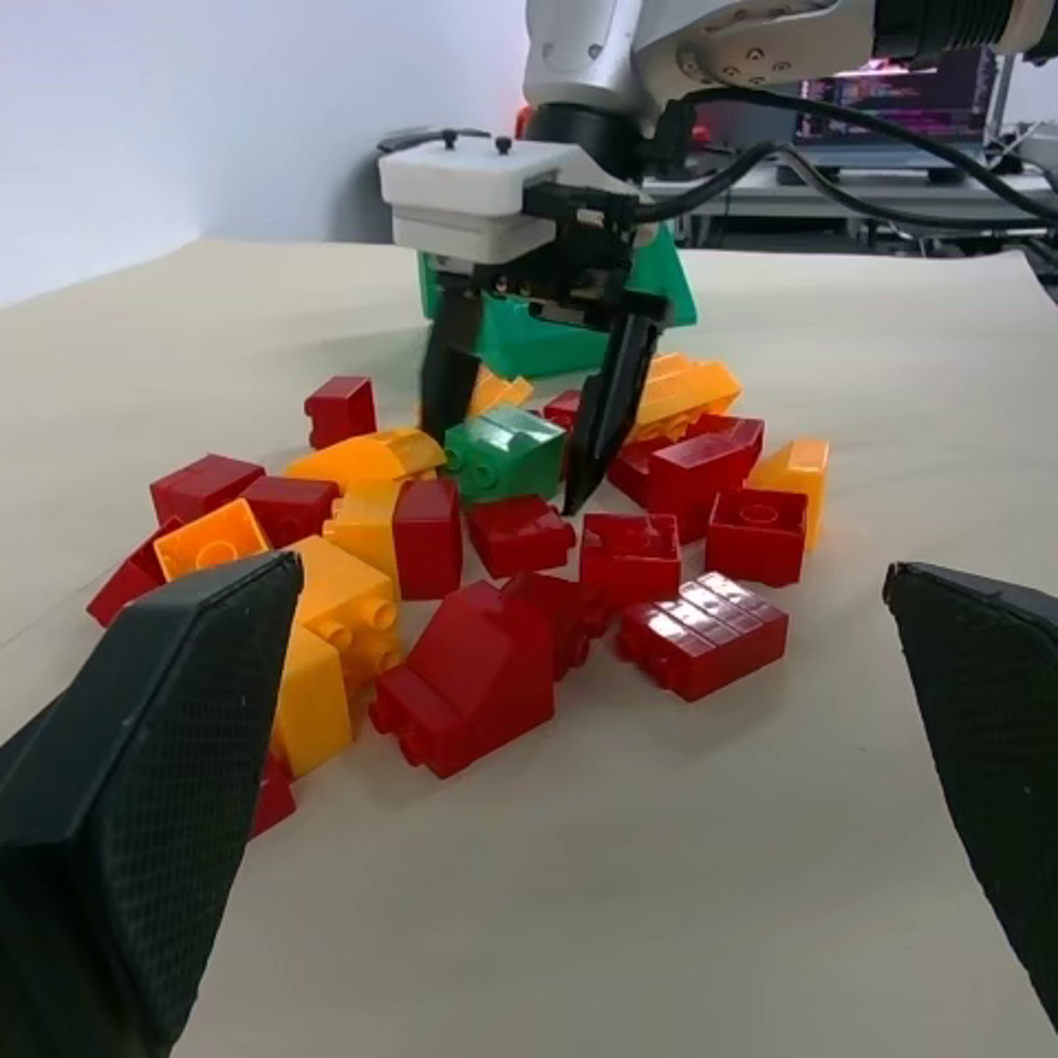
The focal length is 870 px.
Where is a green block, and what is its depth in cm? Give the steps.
Position in the image: (505, 450)
Edges: (451, 459), (563, 450)
Span in the image = √((563 − 451)² + (459 − 450)²) = 112 px
Real span ≈ 4.1 cm
Distance from the camera = focal length × real span / span in the image = 870 × 4.1 / 112 = 31.8 cm
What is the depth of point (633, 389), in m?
0.312
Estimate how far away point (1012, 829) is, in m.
0.077
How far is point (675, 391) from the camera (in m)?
0.359
